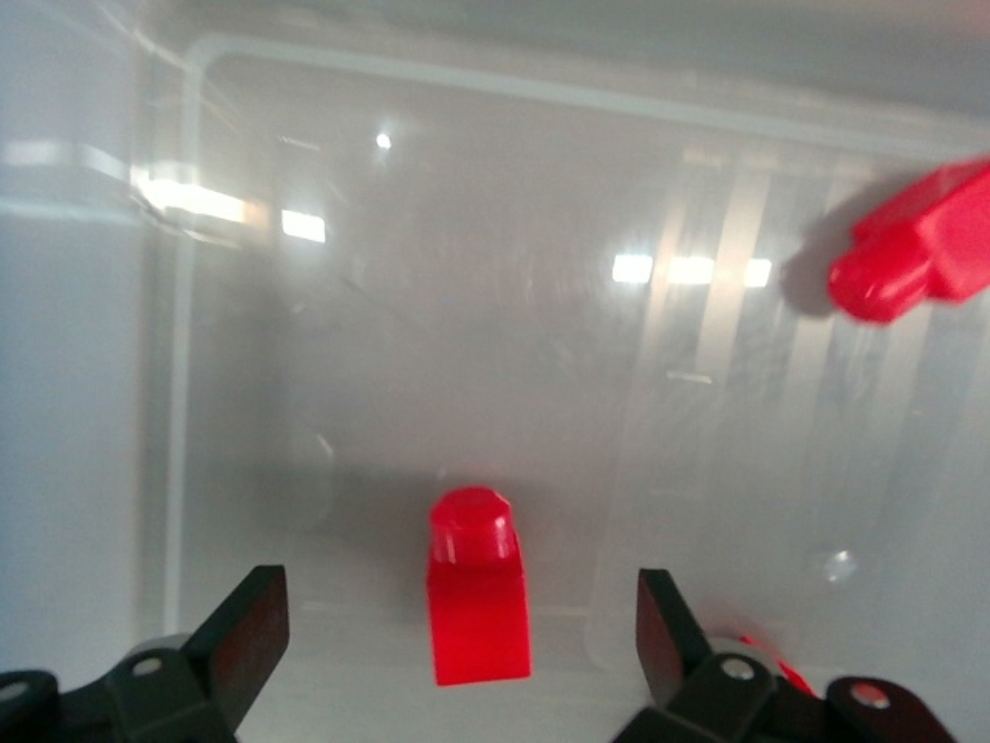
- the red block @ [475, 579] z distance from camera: 18.5 centimetres
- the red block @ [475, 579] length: 6.0 centimetres
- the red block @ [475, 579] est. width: 3.0 centimetres
